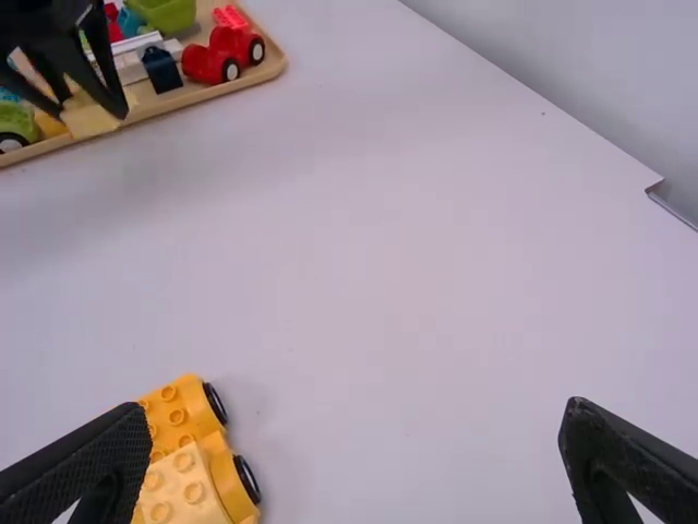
Where does the paler studded brick at (187, 485) sit laterally compared with the fingertips (mm)?
77 millimetres left
Depth estimate for the paler studded brick at (187, 485), please. Measure in mm.
197 millimetres
